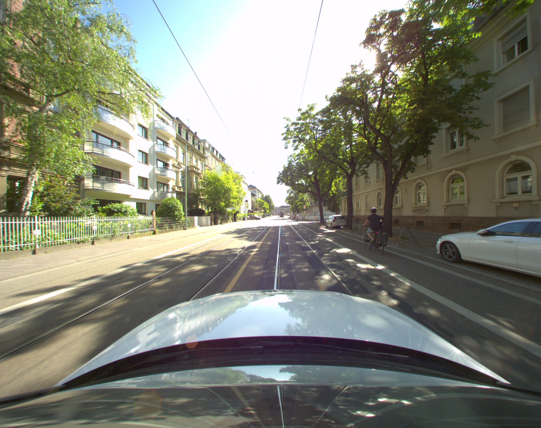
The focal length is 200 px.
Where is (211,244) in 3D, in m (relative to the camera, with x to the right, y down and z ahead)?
(-3.32, 1.64, 10.75)

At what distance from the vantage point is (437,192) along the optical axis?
13.4 meters

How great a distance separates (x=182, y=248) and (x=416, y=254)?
395 inches

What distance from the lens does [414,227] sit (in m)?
15.7

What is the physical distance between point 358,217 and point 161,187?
87.2 feet

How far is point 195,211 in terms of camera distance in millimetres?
32379

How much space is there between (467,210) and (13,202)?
25.4 metres

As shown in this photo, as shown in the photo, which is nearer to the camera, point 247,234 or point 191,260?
point 191,260

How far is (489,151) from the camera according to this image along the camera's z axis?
33.0 feet

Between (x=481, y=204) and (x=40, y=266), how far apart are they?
18.5 meters

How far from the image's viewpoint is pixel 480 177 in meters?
10.5

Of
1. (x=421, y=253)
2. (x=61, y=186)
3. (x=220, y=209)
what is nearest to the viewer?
(x=421, y=253)

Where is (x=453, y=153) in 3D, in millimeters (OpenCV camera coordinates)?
(10658, -3469, 12035)

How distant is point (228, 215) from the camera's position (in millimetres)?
38101

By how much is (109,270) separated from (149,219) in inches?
413

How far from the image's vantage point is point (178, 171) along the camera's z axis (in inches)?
1222

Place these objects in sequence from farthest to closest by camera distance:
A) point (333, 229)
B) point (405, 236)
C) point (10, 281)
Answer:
point (333, 229) → point (405, 236) → point (10, 281)

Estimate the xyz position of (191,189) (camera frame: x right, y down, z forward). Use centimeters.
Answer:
(-1411, -400, 3448)

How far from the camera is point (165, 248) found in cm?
963

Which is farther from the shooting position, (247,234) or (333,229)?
(333,229)

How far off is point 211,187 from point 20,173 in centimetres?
2401

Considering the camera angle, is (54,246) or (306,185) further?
(306,185)

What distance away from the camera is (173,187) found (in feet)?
96.4
